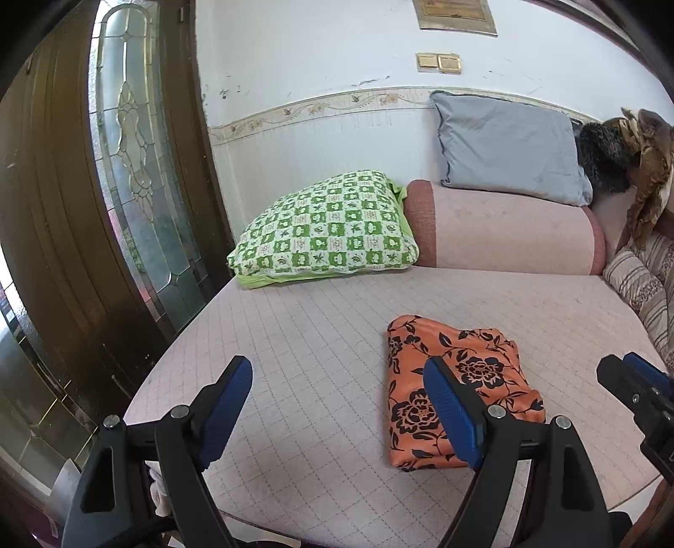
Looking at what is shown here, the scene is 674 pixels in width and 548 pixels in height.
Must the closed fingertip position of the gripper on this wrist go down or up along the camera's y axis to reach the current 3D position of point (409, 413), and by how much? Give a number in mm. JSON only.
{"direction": "down", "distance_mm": 122}

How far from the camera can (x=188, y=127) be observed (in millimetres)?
827

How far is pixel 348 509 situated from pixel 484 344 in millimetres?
321

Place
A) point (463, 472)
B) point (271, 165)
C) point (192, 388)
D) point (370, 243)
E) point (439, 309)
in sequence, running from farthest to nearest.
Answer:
1. point (271, 165)
2. point (370, 243)
3. point (439, 309)
4. point (192, 388)
5. point (463, 472)

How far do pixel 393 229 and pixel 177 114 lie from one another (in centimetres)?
100.6

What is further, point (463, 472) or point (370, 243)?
point (370, 243)

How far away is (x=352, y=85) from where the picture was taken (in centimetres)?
77.4

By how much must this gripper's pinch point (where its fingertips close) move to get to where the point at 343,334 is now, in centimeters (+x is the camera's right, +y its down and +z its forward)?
(1.5, 5.7, 39.1)

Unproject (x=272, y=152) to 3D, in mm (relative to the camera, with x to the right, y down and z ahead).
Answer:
(-284, -609, 1011)

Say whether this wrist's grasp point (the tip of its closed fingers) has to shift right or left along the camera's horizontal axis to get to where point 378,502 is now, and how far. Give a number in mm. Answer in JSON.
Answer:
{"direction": "right", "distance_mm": 52}

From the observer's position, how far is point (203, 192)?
1.002 m

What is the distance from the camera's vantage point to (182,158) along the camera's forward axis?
0.843m

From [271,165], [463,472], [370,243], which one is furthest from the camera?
[271,165]

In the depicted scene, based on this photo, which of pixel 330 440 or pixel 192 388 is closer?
pixel 330 440

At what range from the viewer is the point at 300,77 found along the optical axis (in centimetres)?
79.4

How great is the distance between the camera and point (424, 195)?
764 millimetres

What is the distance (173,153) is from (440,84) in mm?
1083

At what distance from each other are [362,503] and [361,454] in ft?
0.240

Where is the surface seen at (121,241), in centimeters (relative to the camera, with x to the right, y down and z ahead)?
(-73.4, -16.6, 64.7)

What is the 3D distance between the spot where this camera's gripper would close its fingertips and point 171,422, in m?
0.086

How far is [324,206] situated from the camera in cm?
69.0

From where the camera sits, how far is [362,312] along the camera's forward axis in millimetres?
575

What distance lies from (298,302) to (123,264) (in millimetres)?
635

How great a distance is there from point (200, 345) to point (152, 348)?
1.514 ft

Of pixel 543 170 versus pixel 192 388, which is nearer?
pixel 192 388

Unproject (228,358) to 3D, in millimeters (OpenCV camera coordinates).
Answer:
(-222, 142, 489)

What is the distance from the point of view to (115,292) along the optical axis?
628mm
